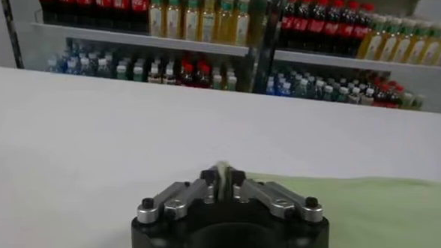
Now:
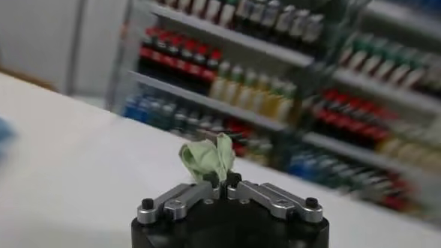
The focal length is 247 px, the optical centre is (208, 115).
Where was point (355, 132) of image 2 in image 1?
[333, 36]
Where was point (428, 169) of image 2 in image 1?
[417, 61]
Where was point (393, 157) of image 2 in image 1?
[378, 57]
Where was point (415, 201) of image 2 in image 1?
[406, 100]
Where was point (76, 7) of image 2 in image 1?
out of view
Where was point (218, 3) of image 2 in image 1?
out of view
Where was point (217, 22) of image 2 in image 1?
out of view
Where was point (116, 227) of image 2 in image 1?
out of view
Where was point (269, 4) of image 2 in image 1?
out of view
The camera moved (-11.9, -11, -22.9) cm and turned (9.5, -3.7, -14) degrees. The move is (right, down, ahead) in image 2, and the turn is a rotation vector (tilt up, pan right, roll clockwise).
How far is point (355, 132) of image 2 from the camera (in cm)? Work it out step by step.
Match in image 1: (333, 36)
Lens distortion: small
Without the rotation = (333, 36) rotated by (-9.5, 3.7, 14) degrees = (360, 111)
Shift in y = 111 - 132 = -21 px
Pixels from centre = 111 - 115 = -4 px
Depth = (focal length * move down - pixels from centre * move ahead) / shift = (247 * (-11) - (-4) * (-22.9)) / (-21) = (-2717 - 91.6) / (-21) = -2808.6 / (-21) = 133.7 cm
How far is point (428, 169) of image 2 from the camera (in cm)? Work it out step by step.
Match in image 1: (417, 61)
Lens distortion: small
Without the rotation = (417, 61) rotated by (-9.5, 3.7, 14) degrees = (447, 157)
Shift in x = 447 - 428 = 19 px
Pixels from centre = 447 - 208 = 239 px
Depth = (focal length * move right - pixels from centre * move ahead) / shift = (247 * (-11.9) - 239 * (-22.9)) / 19 = (-2939.3 - (-5473.1)) / 19 = 2533.8 / 19 = 133.4 cm
